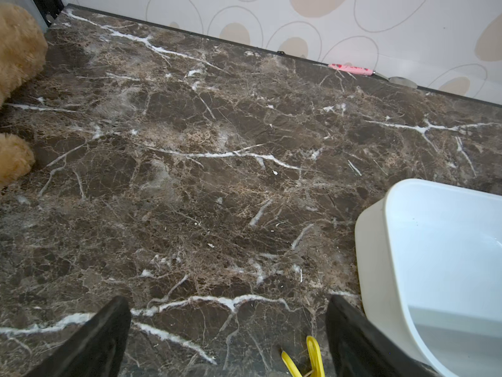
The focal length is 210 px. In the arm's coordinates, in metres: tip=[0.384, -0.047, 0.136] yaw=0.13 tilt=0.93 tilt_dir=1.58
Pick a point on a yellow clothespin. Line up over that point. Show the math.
Yellow clothespin: pixel (315, 359)
Going straight down, the gripper lands at: (206, 302)
Offset right in the picture ≈ 0.101 m
Offset up in the picture ≈ -0.044 m
Picture right, in the arm's axes = (cos(yaw), sin(yaw)) = (cos(0.13), sin(0.13)) = (0.992, 0.130)
Picture up, in the arm's axes = (-sin(yaw), cos(yaw)) = (-0.130, 0.992)
Move = offset right · picture right + offset up · picture up = 0.101 · (0.992, 0.130) + (-0.044) · (-0.130, 0.992) = (0.106, -0.031) m
Target = tip + move = (0.384, -0.047) + (0.106, -0.031) = (0.490, -0.078) m
Length of the move = √(0.106² + (-0.031)²) = 0.110 m
Already lined up (within 0.02 m)? 0.110 ≥ 0.02, so no
